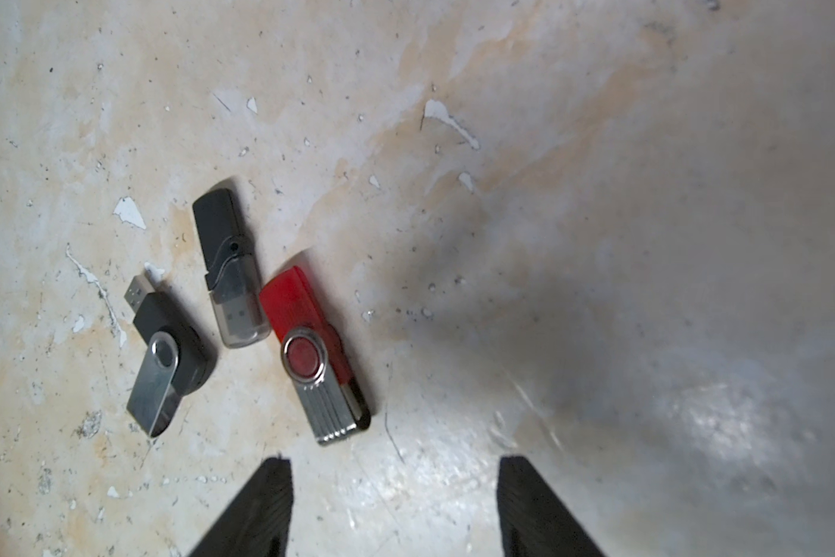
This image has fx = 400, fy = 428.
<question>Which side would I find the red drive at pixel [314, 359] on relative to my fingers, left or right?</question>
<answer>left</answer>
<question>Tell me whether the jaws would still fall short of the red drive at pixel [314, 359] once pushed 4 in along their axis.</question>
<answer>no</answer>
